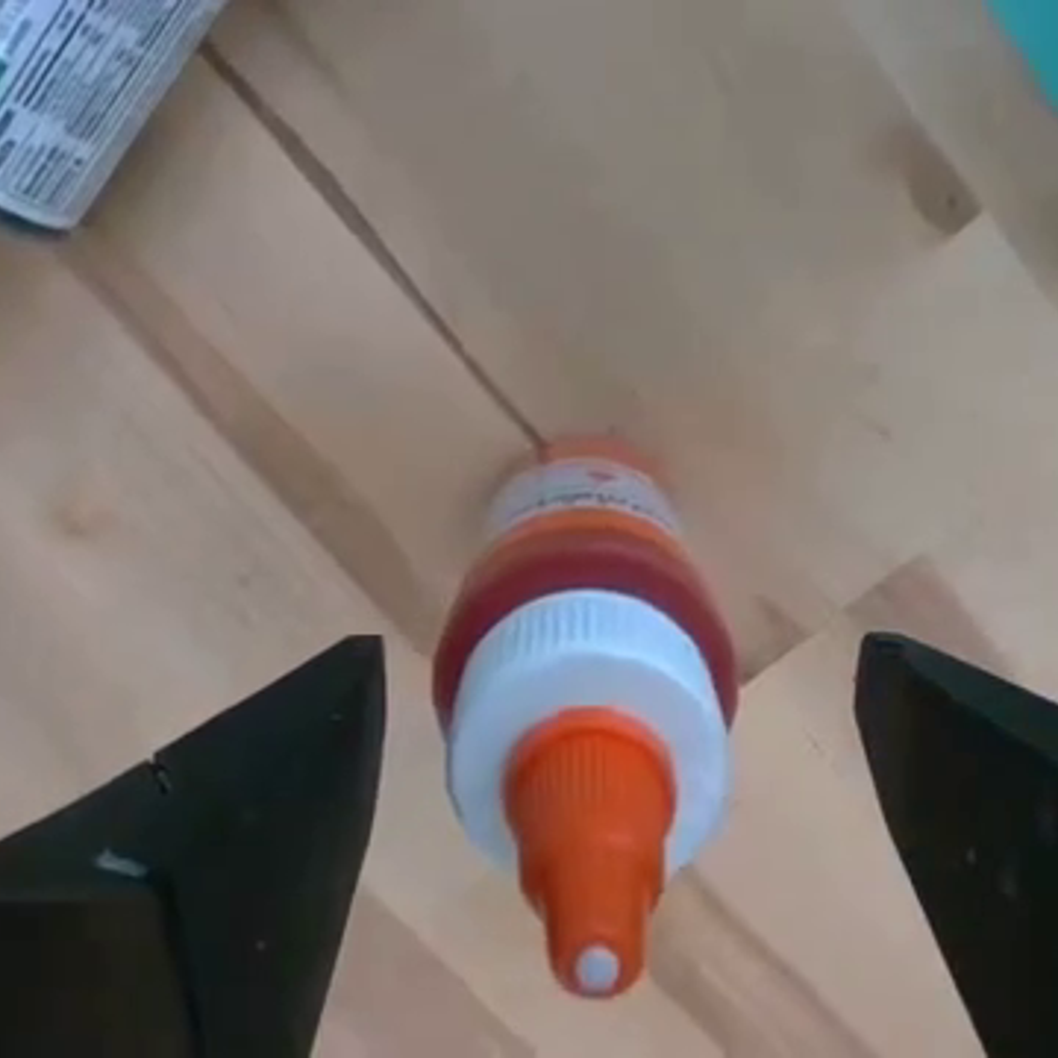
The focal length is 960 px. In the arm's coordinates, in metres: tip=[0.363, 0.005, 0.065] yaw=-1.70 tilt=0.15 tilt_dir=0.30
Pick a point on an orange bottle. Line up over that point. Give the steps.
Orange bottle: at (583, 692)
Where the gripper would land: (651, 691)
Offset right in the picture ≈ -0.008 m
Offset up in the picture ≈ 0.005 m
Picture right, in the arm's axes = (cos(yaw), sin(yaw)) = (cos(-1.70), sin(-1.70)) = (-0.129, -0.992)
Picture up, in the arm's axes = (-sin(yaw), cos(yaw)) = (0.992, -0.129)
Move = offset right × picture right + offset up × picture up = -0.008 × (-0.129, -0.992) + 0.005 × (0.992, -0.129) = (0.006, 0.007) m
Target = tip + move = (0.363, 0.005) + (0.006, 0.007) = (0.369, 0.012) m
Length of the move = √(0.006² + 0.007²) = 0.009 m
Lined up before moving (within 0.02 m)? 0.009 < 0.02, so yes
